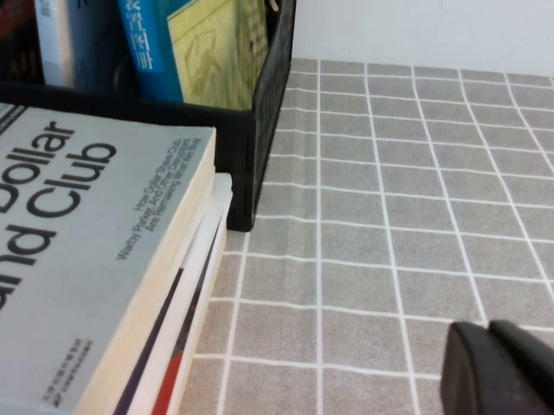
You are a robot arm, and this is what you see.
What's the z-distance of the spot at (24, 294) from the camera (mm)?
The spot at (24, 294) sits about 199 millimeters away.
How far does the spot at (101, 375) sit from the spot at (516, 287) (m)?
Roughly 0.270 meters in a straight line.
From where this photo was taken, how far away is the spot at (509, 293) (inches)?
That's 13.4 inches.
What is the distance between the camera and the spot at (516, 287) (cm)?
Roughly 34.4 centimeters.
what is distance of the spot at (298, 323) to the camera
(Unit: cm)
I'd estimate 30.5 centimeters.
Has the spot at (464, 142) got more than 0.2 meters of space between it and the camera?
Yes
